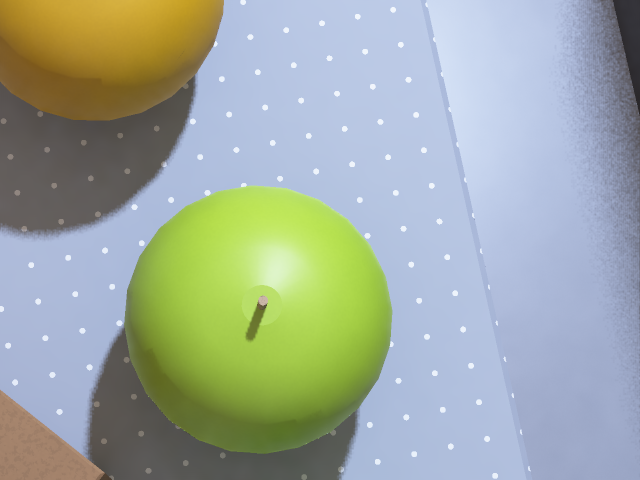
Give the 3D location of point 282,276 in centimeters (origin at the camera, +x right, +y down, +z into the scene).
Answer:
(-1.0, 0.9, 55.7)

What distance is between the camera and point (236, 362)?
0.55m

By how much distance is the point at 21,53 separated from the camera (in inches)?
22.55

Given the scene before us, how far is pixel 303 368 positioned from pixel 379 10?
13.1cm

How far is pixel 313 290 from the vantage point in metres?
0.56

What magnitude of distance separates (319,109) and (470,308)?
2.88 inches

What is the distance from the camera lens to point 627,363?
4.829 feet

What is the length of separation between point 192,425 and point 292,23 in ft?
0.43

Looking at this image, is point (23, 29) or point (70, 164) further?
point (70, 164)

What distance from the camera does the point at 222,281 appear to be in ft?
1.82

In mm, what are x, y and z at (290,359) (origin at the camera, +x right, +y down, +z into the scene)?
(-8, 31, 555)

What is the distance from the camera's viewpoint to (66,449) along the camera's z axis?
565 mm

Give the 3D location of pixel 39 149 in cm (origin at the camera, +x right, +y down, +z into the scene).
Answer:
(-8.2, -2.6, 62.5)

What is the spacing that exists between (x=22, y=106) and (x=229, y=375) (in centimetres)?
12.1

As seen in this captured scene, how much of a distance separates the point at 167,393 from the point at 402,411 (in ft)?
0.27

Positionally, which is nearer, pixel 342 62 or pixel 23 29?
pixel 23 29

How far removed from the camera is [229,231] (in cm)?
56.2

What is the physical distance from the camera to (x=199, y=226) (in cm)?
56.7

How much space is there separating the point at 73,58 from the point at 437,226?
0.406ft

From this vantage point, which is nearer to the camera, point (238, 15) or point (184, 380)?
point (184, 380)

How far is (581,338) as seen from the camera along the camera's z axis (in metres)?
1.47
